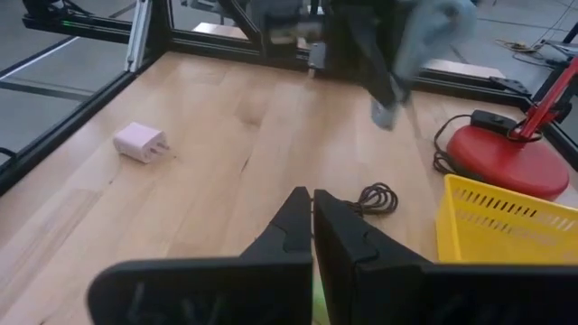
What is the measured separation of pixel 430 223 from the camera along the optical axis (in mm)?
334

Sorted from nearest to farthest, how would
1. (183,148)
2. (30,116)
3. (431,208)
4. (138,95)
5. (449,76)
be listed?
1. (431,208)
2. (183,148)
3. (138,95)
4. (449,76)
5. (30,116)

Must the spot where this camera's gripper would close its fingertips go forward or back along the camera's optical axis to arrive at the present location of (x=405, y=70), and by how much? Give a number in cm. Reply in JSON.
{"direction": "forward", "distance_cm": 11.5}

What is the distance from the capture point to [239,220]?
306 millimetres

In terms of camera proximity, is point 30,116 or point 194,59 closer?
point 194,59

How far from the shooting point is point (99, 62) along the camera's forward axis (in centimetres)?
229.8

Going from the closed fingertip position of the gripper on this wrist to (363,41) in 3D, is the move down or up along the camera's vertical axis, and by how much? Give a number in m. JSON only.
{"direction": "up", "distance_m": 0.112}

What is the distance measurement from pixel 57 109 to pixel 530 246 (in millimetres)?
2281

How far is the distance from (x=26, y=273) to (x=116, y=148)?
0.158 meters

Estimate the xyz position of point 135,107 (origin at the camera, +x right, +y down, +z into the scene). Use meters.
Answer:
(-0.227, -0.081, 0.433)

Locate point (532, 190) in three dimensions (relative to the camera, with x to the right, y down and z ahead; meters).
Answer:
(0.301, 0.034, 0.359)

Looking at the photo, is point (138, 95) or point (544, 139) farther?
point (544, 139)

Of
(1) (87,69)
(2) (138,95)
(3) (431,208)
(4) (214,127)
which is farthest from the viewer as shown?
(1) (87,69)

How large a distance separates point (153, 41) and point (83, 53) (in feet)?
7.829

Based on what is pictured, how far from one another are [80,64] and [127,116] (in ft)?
7.819

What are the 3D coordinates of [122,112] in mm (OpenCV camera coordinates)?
(-240, -72, 422)

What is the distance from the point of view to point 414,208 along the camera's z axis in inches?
13.68

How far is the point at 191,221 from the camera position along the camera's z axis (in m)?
0.298

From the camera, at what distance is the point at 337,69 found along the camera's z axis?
0.264 m

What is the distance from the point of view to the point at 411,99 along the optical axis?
0.554 meters

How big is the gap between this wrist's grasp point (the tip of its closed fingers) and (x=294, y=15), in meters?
0.177

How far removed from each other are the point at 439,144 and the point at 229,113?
32.5 cm

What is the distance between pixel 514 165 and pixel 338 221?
0.417 m

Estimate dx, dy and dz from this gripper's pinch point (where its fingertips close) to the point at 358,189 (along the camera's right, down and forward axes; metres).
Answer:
(0.076, 0.015, 0.252)

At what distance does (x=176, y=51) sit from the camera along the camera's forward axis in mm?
590

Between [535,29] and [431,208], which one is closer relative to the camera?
[431,208]

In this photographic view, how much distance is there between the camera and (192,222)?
29.8cm
